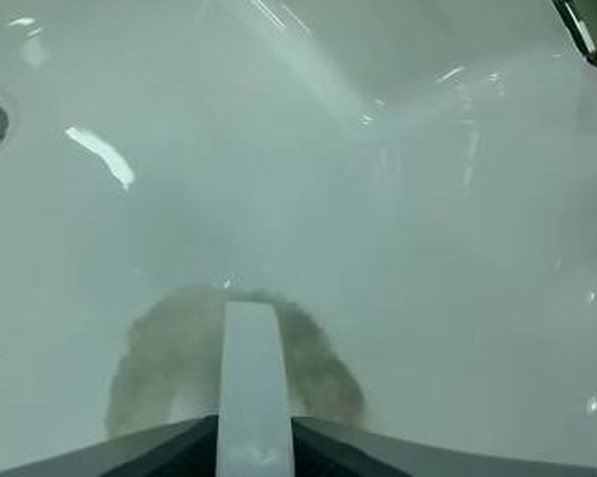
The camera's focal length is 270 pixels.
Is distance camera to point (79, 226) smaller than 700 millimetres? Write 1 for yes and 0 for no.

1

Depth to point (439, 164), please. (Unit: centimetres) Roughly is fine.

roughly 50 centimetres

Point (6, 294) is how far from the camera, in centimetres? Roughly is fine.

roughly 20 centimetres

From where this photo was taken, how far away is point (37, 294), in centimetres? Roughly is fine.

roughly 22 centimetres

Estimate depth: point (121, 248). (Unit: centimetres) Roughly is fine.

roughly 29 centimetres

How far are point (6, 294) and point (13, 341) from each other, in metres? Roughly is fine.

roughly 0.06 metres

